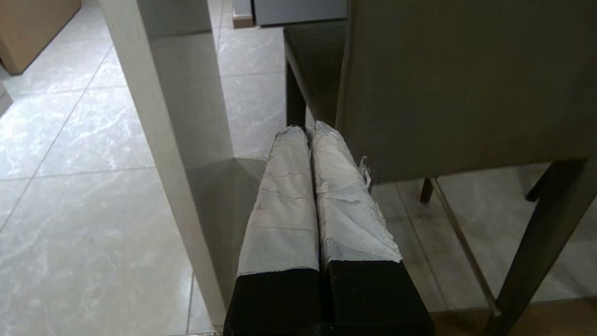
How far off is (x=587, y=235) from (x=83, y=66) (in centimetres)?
216.0

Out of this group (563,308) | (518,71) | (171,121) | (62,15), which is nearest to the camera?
(518,71)

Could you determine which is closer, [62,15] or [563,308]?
[563,308]

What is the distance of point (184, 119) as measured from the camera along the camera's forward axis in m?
0.608

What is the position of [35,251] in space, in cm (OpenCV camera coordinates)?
(-75.8, 24.0, 106.9)

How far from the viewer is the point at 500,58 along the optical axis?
39.4cm

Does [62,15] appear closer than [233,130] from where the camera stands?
No

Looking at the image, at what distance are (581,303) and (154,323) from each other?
101.2 cm

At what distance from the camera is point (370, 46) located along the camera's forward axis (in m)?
0.358

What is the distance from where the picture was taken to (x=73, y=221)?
3.770 ft

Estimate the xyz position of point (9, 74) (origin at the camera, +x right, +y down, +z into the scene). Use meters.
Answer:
(-1.485, -0.481, 1.874)

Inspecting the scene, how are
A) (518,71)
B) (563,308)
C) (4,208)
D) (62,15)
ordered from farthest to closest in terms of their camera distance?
(62,15) → (4,208) → (563,308) → (518,71)

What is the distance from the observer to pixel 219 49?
2.014 meters

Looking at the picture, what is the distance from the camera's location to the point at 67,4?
237.2 cm

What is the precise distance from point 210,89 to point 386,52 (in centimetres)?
60.7

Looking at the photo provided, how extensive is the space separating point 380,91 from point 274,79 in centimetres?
143.4

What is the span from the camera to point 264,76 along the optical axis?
1796 millimetres

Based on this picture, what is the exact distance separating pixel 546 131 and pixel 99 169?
4.295 feet

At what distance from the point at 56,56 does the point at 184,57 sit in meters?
1.802

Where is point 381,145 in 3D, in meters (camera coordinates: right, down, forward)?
(0.092, -0.025, 0.442)

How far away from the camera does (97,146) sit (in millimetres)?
1417

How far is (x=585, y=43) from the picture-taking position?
400mm

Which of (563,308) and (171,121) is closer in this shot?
(171,121)
